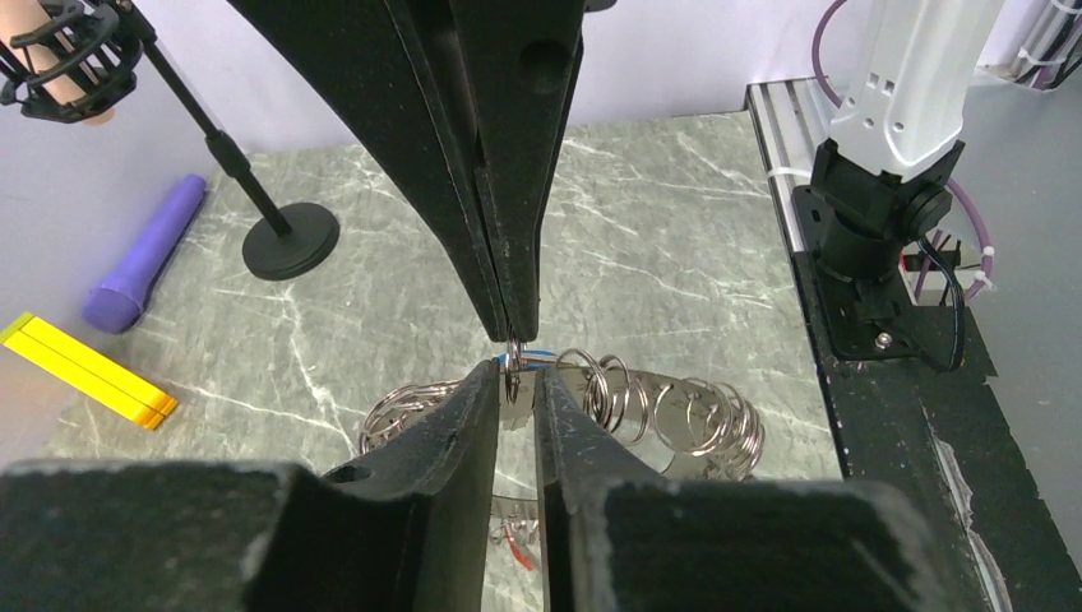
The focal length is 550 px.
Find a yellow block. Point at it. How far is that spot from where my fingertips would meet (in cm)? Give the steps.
Where the fingertips would meet: pixel (516, 374), depth ≈ 14.9 cm
Yellow block: pixel (54, 351), depth ≈ 47.9 cm
Ahead = object depth − fingertip depth = 47.9 − 14.9 = 33.0 cm
Right of the fingertips ≈ -42.1 cm
Down from the fingertips ≈ 1.9 cm
Total distance = √(ahead² + right² + down²) = √(33.0² + (-42.1)² + 1.9²) = 53.5 cm
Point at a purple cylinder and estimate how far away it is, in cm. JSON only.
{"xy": [114, 305], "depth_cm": 57.4}
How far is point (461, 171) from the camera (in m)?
0.097
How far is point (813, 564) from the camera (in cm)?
3.1
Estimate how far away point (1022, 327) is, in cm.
43.7
